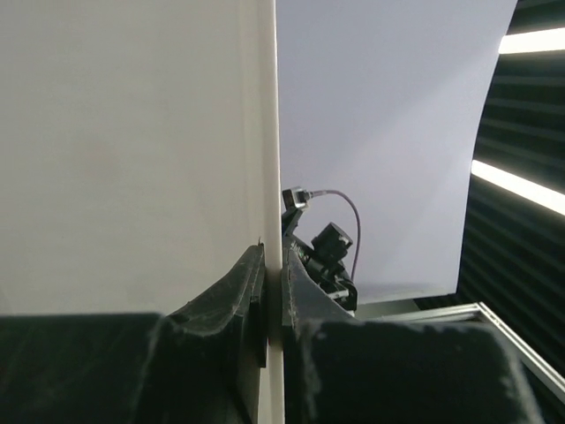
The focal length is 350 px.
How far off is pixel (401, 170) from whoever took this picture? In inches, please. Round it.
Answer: 34 in
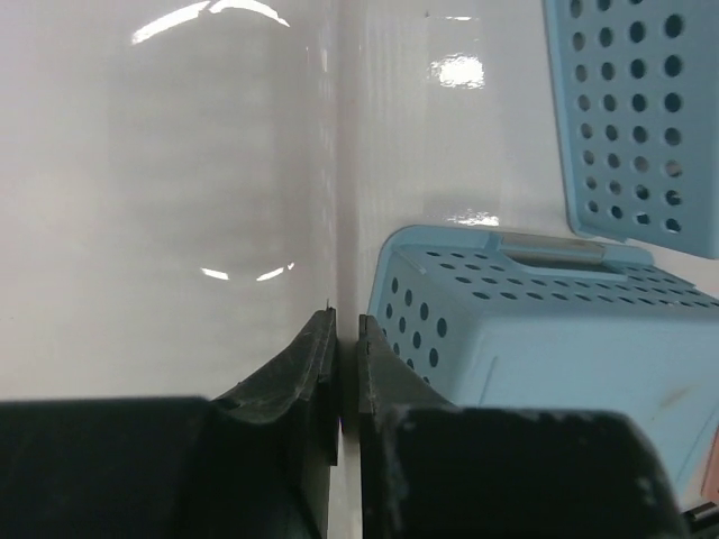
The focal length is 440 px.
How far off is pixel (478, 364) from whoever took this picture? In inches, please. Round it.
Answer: 7 in
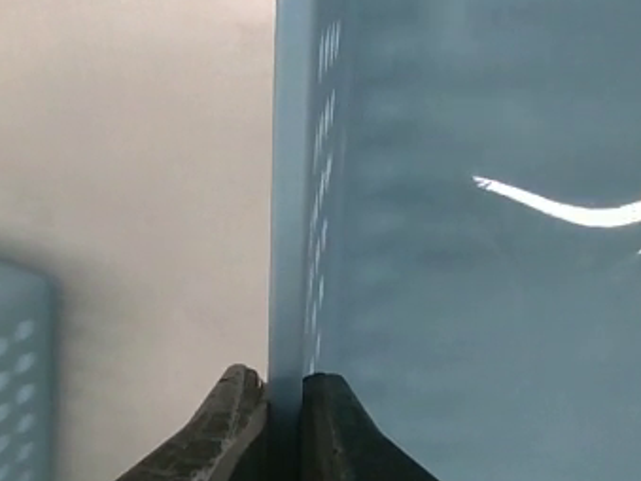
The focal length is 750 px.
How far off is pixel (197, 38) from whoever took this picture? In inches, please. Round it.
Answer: 10 in
